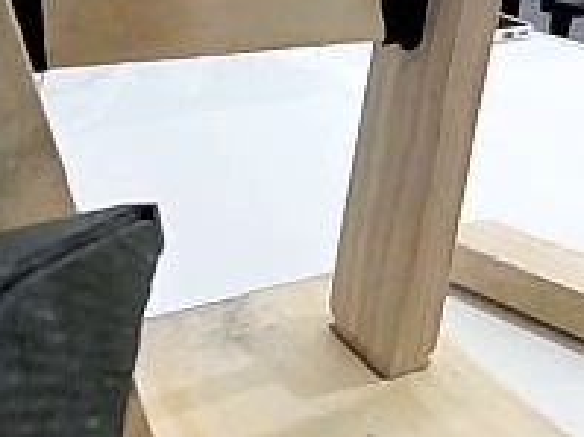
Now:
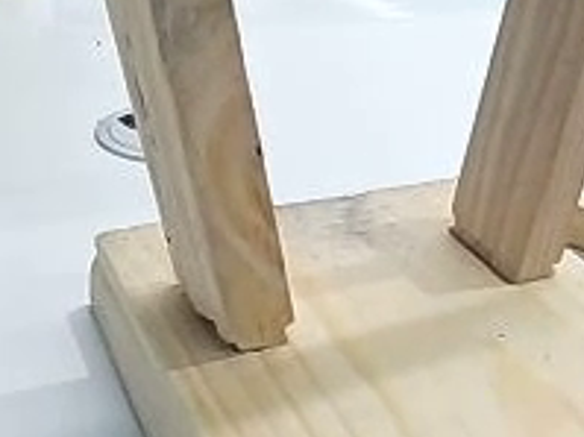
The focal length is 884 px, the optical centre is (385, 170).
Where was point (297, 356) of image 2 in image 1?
out of view
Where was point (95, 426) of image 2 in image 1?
out of view
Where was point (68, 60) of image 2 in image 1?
out of view
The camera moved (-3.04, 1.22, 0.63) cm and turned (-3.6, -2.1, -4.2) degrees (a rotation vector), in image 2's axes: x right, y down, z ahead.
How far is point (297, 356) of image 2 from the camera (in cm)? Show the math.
Same point in image 1: out of view, so can't triangulate
Depth: about 21.4 cm
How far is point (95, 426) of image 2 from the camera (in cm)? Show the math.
Same point in image 1: out of view, so can't triangulate
Depth: about 22.2 cm
